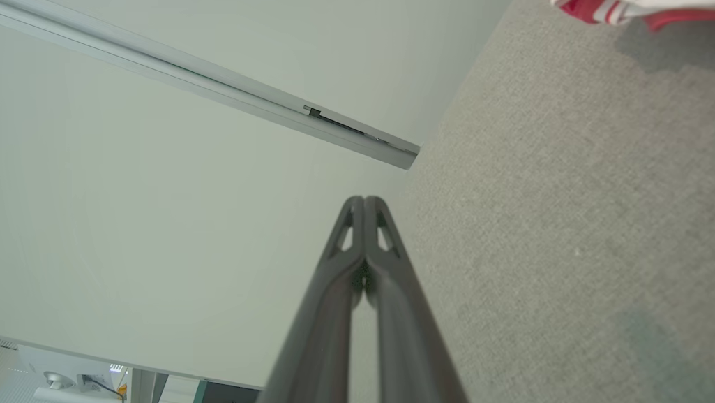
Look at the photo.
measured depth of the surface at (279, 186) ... 30.5 in.
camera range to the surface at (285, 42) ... 23.8 in.
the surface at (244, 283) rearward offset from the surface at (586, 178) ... 30.7 in.
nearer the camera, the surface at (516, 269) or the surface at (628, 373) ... The surface at (628, 373).
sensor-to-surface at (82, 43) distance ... 22.6 in.
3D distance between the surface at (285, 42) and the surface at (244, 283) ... 25.3 in.
